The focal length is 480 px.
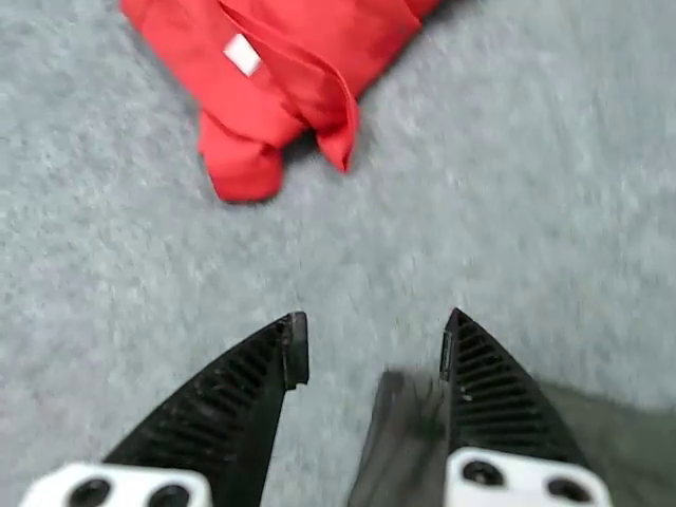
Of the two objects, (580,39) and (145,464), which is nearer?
(145,464)

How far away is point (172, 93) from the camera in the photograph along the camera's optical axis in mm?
260

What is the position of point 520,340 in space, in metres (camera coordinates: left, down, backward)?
(-0.102, 0.048, -0.254)

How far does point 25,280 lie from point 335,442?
181 mm

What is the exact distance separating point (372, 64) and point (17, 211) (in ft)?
0.657

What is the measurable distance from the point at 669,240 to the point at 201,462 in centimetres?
27.6

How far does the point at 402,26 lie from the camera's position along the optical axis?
0.249m

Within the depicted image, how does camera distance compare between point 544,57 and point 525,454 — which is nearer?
point 525,454

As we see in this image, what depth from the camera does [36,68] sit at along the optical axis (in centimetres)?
25.9

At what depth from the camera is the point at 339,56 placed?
0.231m

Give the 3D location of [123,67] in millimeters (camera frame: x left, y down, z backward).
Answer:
(109, -98, -261)

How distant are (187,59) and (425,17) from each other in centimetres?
13.1

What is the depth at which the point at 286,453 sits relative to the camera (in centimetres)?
24.6

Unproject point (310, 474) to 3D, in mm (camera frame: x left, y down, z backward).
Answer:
(8, 115, -245)

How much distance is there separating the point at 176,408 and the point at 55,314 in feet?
0.628

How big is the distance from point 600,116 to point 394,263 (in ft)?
0.457

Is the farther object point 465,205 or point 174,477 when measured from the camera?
point 465,205

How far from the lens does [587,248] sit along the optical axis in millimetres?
259

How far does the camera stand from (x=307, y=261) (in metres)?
0.254

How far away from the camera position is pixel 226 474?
0.079 metres

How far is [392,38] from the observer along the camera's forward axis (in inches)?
9.80
